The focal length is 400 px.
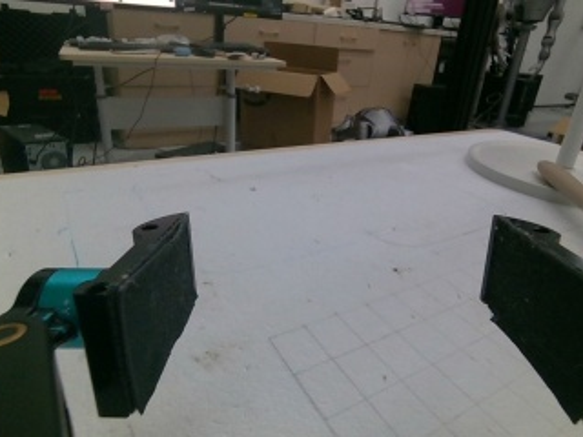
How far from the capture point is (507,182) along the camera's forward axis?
40.0cm

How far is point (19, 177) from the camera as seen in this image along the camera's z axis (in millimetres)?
341

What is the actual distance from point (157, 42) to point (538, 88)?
343.1 centimetres

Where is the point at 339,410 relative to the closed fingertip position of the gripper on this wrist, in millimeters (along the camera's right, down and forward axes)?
(7, 68, 41)

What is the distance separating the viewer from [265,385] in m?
0.163

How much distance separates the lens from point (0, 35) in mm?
2338

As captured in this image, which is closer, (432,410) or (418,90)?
(432,410)

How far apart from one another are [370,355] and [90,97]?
2553 millimetres

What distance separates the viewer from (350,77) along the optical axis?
2.995 meters

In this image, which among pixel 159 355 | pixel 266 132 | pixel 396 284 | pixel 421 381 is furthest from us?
pixel 266 132

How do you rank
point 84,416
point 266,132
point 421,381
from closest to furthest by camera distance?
point 84,416, point 421,381, point 266,132

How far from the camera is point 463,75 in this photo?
4.480 ft

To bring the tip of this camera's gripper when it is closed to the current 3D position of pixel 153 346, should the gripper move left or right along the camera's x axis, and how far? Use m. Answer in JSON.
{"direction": "left", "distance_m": 0.039}

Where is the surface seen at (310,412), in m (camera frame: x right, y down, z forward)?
(0.007, 0.075, 0.153)

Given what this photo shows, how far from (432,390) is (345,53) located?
3.046 m

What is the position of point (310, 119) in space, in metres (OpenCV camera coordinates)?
(0.113, -0.581, 2.311)

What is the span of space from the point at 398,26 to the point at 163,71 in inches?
76.79

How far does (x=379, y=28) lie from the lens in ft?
9.710

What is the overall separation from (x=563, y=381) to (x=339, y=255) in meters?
0.187

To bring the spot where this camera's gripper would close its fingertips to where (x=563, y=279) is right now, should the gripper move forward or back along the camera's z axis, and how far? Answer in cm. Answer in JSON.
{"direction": "back", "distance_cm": 4.0}

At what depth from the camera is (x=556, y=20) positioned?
9.997ft

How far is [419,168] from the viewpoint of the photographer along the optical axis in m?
0.439

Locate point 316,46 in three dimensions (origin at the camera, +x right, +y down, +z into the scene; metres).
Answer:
(0.150, -1.047, 2.396)

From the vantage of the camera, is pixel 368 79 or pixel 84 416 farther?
pixel 368 79

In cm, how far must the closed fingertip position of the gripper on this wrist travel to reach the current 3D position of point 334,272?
13.2

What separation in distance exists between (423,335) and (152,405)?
0.128 m

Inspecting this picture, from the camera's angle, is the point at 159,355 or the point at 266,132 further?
the point at 266,132
